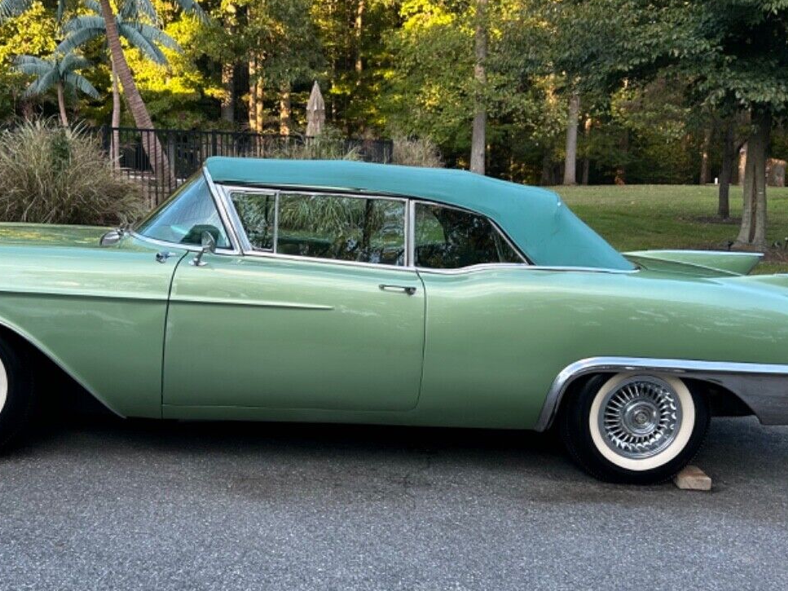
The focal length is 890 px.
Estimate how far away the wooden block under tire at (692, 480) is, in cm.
425.0
